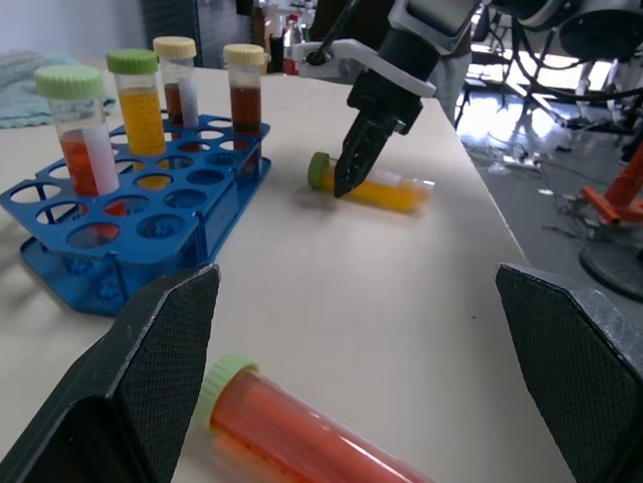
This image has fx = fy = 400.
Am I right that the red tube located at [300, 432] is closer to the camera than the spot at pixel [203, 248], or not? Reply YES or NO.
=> YES.
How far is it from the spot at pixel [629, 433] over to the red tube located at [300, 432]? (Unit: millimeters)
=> 121 mm.
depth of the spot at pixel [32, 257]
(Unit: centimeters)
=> 26 cm.
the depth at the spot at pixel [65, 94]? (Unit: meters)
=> 0.22 m.
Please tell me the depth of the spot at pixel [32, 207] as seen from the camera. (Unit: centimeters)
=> 24 cm.
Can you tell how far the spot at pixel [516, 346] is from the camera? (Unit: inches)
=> 4 in.
